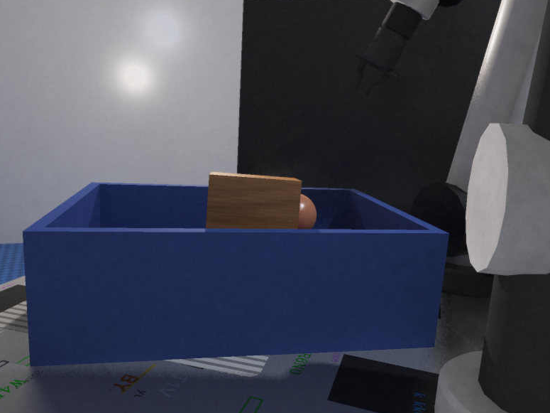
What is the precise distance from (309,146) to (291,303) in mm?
797

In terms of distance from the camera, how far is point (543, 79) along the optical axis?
26.5 cm

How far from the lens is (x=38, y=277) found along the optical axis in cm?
37.3

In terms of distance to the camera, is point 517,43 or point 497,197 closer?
point 497,197

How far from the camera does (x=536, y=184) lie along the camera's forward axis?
25.5cm

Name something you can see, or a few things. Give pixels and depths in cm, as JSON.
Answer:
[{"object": "block", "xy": [253, 202], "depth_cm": 46.6}]

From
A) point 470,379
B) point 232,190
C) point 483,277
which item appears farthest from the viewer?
point 483,277

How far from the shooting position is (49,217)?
1.346 feet

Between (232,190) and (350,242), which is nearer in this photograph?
(350,242)

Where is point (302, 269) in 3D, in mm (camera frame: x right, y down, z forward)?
(26, 58, 414)

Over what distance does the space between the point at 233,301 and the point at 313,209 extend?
0.198 metres

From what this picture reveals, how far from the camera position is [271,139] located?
1.203 m

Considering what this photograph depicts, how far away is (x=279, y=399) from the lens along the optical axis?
14.19 inches

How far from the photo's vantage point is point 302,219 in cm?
55.3

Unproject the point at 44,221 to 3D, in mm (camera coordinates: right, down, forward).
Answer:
(-204, 13, 397)

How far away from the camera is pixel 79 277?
1.242ft

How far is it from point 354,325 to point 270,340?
0.084 meters

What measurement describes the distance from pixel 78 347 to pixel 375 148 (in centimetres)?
88.4
